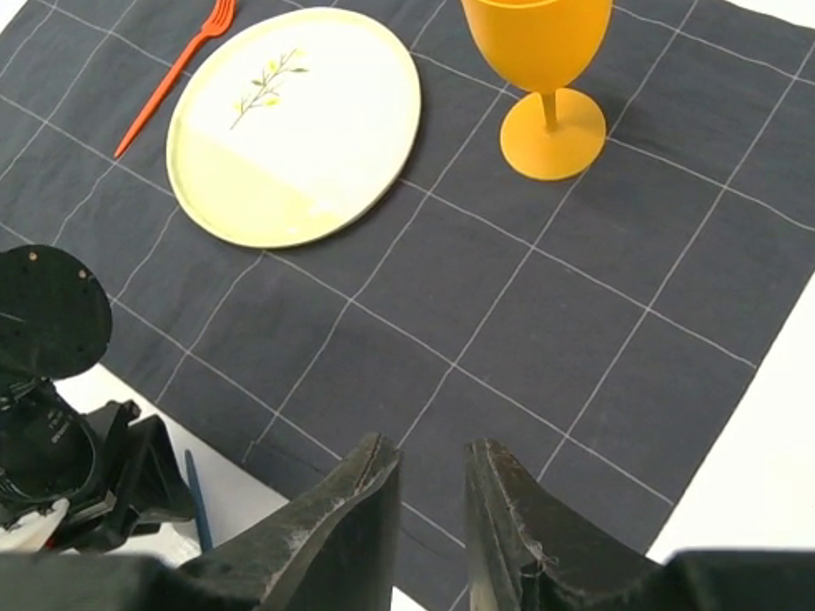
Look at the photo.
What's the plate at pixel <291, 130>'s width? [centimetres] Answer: 21.0
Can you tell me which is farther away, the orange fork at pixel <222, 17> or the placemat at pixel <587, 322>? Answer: orange fork
